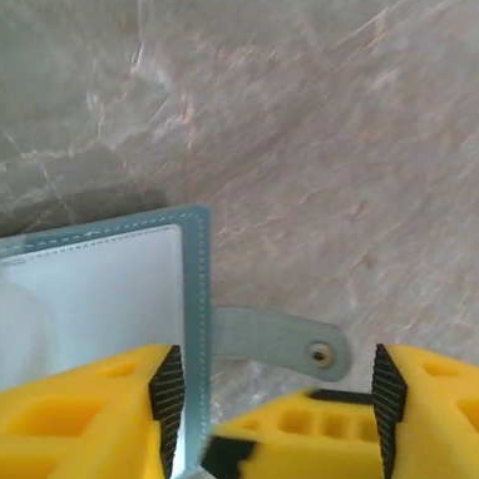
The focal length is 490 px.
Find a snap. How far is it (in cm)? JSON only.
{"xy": [280, 340], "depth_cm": 18.6}
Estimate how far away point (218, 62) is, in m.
0.175
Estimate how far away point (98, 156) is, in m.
0.149
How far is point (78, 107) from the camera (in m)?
0.141
